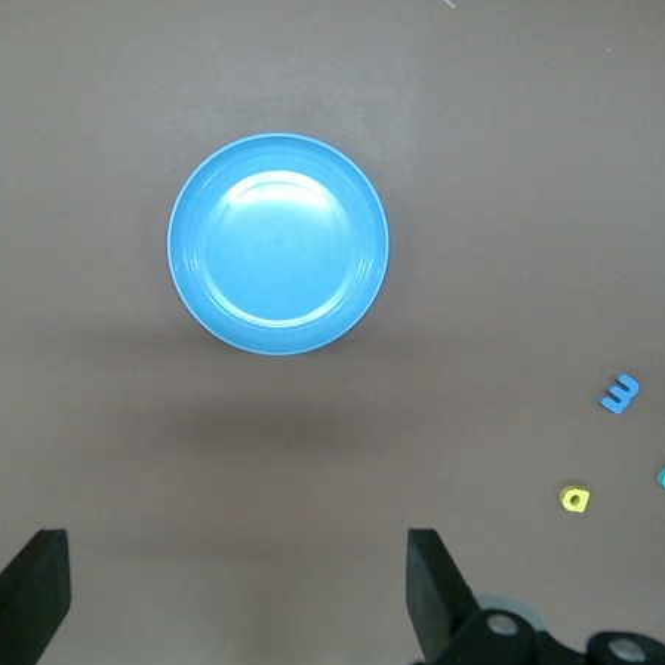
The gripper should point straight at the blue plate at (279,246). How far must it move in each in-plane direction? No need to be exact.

1 cm to the right, 10 cm up

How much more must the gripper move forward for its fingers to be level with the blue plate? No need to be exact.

38 cm

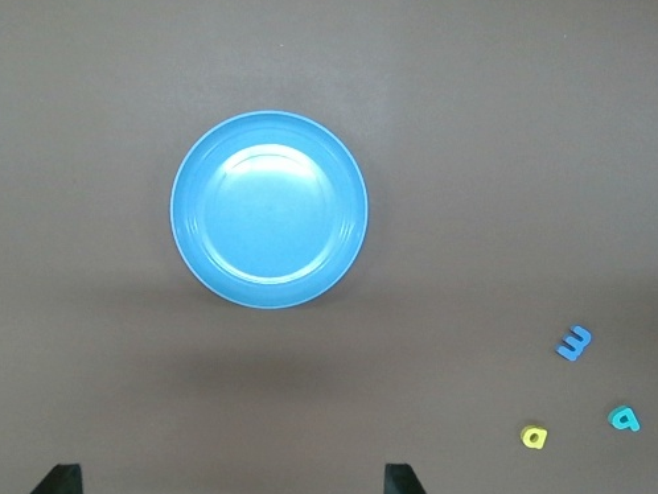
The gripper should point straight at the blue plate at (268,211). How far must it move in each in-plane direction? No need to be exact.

1 cm to the right, 10 cm up

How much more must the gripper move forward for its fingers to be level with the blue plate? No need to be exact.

38 cm

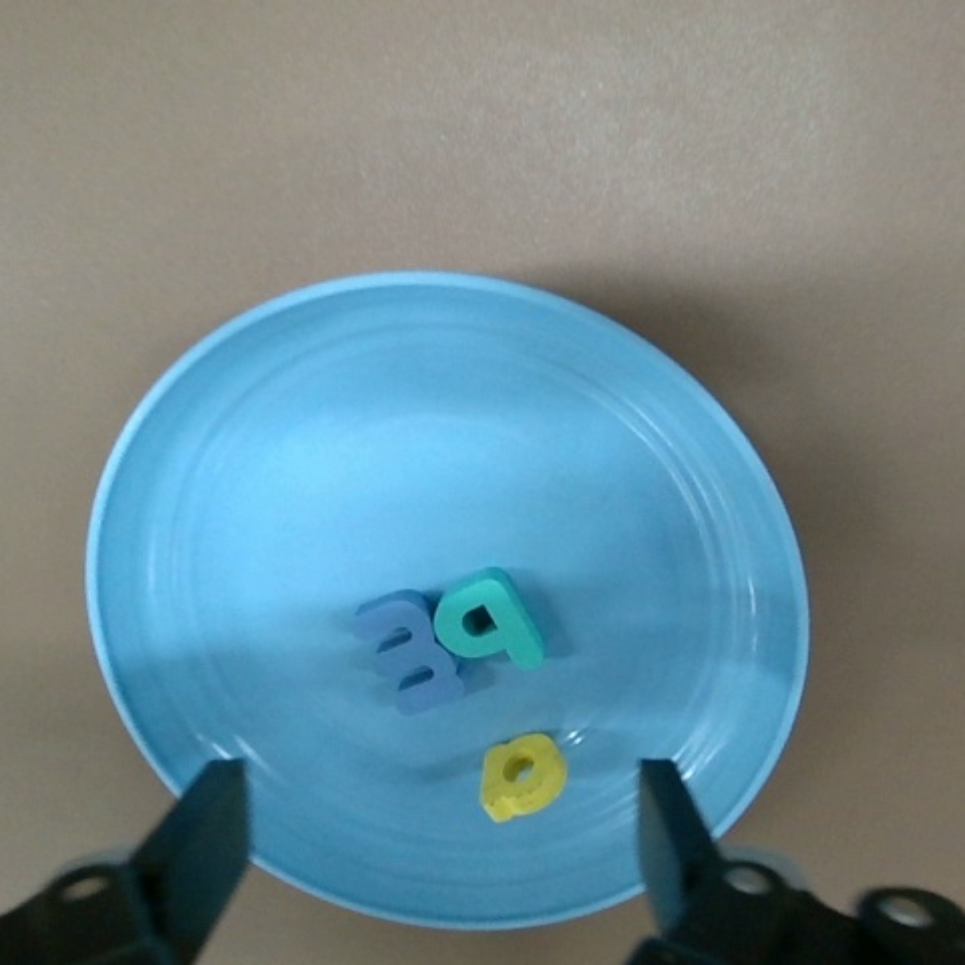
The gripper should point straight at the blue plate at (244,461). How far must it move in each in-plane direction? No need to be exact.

6 cm to the left, 7 cm up

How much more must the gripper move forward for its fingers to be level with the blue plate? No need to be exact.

6 cm

